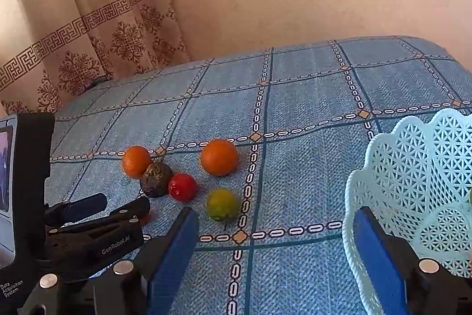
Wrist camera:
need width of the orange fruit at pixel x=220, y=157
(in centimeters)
3.9 centimeters

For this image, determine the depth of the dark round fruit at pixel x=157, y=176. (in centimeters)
27.1 centimeters

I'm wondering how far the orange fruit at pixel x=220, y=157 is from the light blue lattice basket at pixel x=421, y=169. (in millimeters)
185 millimeters

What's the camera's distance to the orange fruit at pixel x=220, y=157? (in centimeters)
27.0 centimeters

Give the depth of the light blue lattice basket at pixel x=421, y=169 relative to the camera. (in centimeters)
20.3 centimeters

